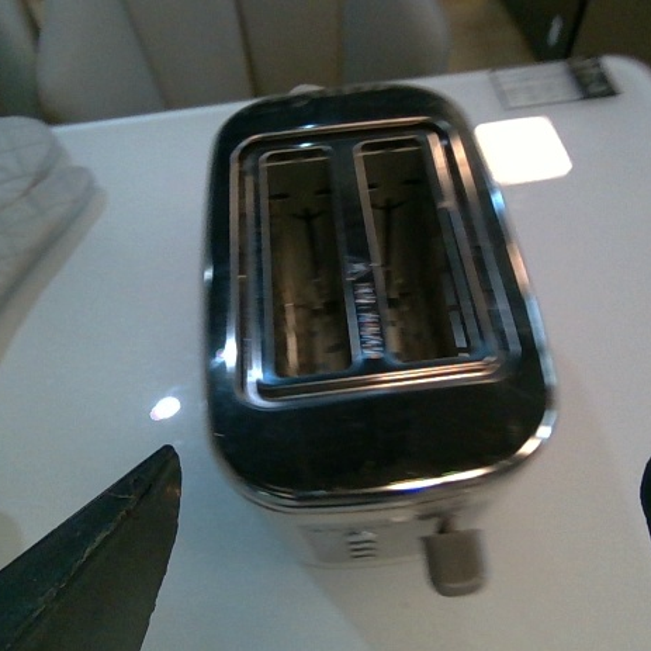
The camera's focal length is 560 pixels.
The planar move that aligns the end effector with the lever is 3.1 cm to the right and 13.9 cm down.
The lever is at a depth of 24.9 cm.
